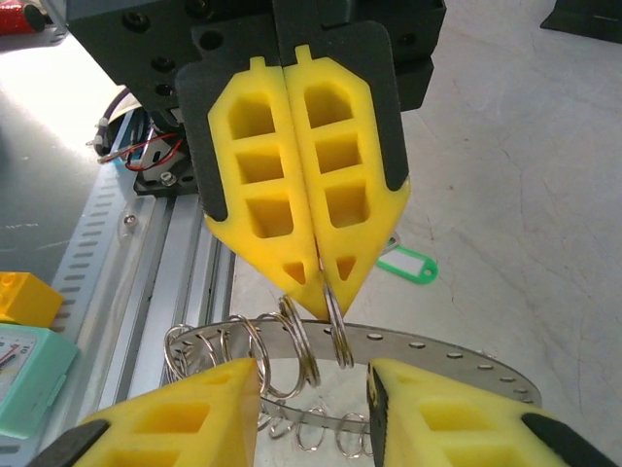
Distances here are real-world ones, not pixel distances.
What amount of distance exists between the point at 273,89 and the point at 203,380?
0.066 metres

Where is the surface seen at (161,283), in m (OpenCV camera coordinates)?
(-0.111, 0.037, 0.292)

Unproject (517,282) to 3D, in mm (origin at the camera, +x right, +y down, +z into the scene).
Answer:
(142, 32, 255)

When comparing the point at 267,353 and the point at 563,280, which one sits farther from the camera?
the point at 563,280

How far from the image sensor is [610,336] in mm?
228

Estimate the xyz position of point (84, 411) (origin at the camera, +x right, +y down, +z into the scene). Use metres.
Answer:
(-0.142, 0.112, 0.241)

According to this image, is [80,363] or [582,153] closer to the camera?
[80,363]

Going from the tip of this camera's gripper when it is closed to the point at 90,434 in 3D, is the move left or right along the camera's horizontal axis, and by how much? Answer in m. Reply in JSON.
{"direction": "left", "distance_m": 0.036}

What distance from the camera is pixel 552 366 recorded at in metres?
0.222

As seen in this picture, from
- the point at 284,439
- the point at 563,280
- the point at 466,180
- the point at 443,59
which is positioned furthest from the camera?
the point at 443,59

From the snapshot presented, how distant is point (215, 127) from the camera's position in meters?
0.091

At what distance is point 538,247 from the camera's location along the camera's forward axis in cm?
26.8

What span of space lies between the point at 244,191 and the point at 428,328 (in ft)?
0.634

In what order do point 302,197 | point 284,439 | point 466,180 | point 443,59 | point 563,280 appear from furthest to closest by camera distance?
point 443,59 > point 466,180 > point 563,280 > point 284,439 > point 302,197

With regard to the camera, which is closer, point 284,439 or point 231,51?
point 231,51

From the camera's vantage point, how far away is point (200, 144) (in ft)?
0.300

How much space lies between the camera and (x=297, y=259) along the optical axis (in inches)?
3.68

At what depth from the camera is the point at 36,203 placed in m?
0.360

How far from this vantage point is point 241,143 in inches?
3.57

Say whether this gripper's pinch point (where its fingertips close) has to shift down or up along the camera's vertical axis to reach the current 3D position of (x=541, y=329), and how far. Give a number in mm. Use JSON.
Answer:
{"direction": "down", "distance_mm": 24}

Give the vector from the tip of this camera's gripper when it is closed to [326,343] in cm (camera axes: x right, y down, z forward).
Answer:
(0.4, -0.5, 1.3)

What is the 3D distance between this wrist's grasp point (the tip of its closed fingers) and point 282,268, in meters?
0.028

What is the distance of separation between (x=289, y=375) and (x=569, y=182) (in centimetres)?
26.0

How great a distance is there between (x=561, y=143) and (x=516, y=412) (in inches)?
13.18

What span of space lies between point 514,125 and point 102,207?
0.382 meters

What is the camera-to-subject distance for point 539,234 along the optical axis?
0.274 m

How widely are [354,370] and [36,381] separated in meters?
0.196
